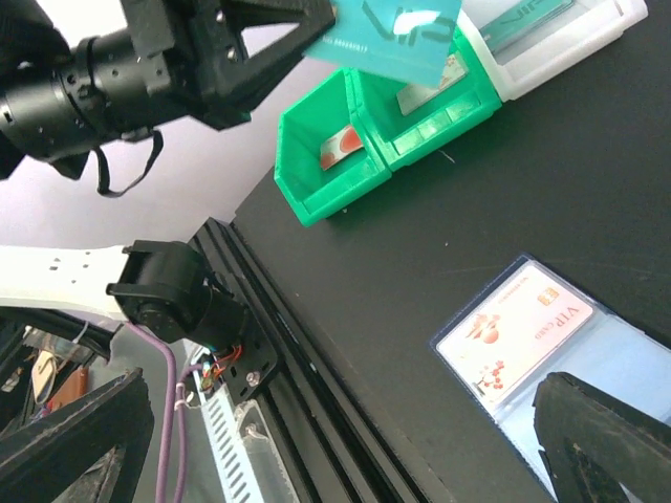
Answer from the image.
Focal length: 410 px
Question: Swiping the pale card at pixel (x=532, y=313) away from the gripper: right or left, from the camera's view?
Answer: Right

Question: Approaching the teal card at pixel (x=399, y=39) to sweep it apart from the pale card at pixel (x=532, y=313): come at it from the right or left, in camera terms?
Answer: Right

